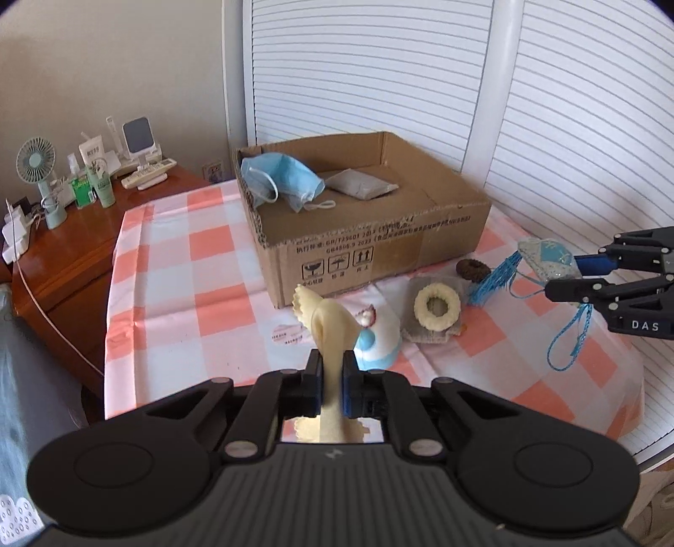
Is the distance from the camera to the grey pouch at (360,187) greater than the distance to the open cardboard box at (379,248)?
Yep.
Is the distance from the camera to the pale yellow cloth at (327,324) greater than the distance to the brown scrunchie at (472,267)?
Nope.
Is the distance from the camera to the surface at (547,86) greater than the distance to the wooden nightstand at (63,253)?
Nope.
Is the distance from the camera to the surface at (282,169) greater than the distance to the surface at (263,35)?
Nope.
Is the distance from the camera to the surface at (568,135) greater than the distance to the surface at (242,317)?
Yep.
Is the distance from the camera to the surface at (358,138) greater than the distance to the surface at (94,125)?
Nope.
